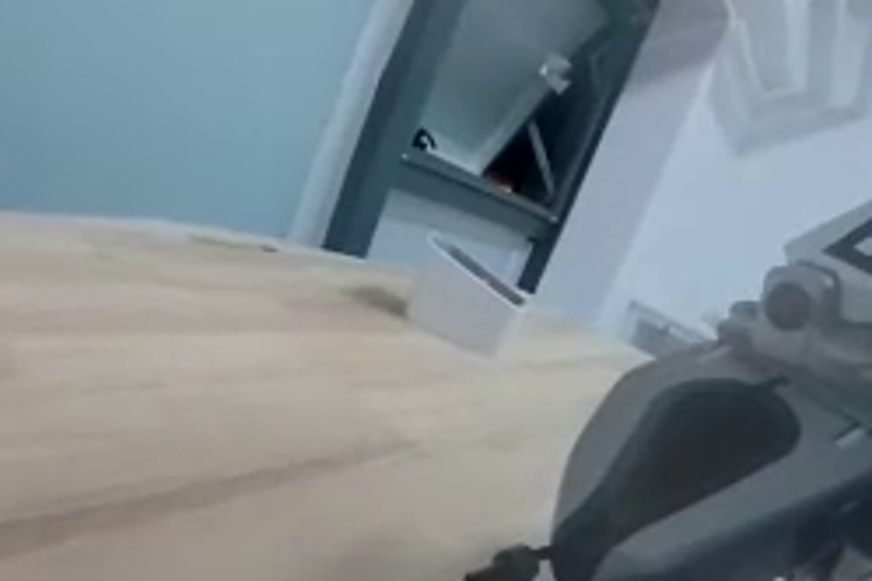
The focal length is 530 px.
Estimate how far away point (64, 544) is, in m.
0.140
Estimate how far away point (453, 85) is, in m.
1.572
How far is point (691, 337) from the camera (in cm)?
228.8
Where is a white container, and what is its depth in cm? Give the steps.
Pixel: (464, 299)
Edge pixels: (418, 276), (515, 325)
Span in pixels = √((515 − 418)² + (325 − 276)²) = 109 px
True span ≈ 11.5 cm
Distance = focal length × true span ÷ span in pixels = 530 × 11.5 ÷ 109 = 55.9 cm
